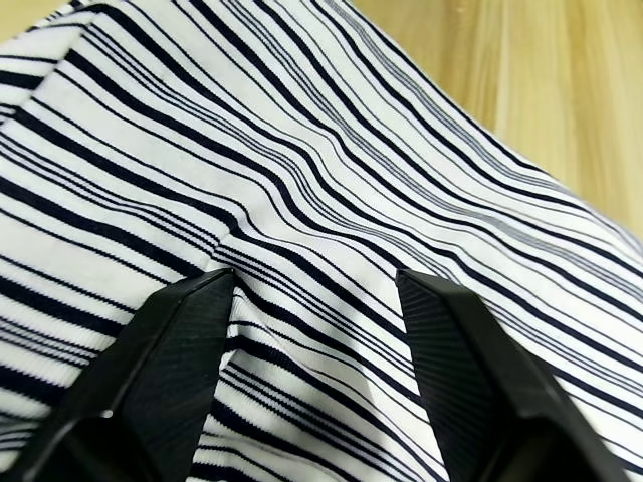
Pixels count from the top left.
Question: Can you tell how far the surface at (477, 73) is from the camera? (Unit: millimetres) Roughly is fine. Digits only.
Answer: 173

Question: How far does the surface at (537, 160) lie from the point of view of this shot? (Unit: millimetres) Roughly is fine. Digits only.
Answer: 168

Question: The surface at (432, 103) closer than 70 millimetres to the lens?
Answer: No.

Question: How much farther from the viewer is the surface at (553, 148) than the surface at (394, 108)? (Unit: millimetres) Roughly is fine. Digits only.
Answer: 35

